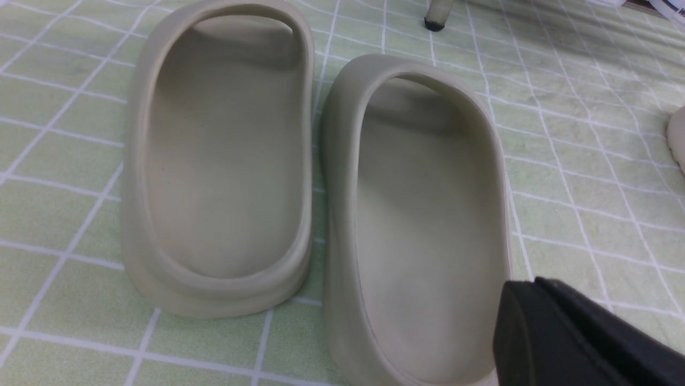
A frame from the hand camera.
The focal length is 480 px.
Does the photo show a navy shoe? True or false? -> false
Estimate the true distance between the beige slide near <423, 224> and the spot at pixel <408, 141>. No need to be exact. Answer in a sentence. -> That's roughly 0.06 m.
Say how far the spot at pixel <378, 158> is from the spot at pixel <413, 130>. No need to be exact. Tell me briefly. -> About 0.03 m.
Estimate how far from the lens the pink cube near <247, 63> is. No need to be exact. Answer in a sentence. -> I can't tell, because I don't see any pink cube.
